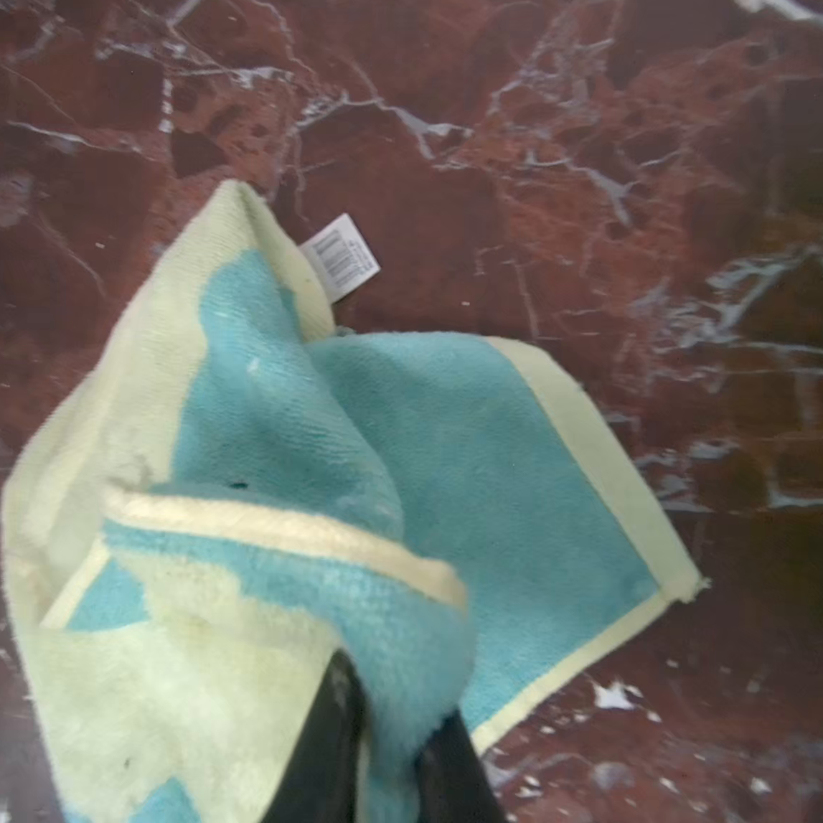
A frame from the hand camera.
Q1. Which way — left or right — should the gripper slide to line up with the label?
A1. left

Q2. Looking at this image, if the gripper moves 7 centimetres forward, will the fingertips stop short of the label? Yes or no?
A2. yes

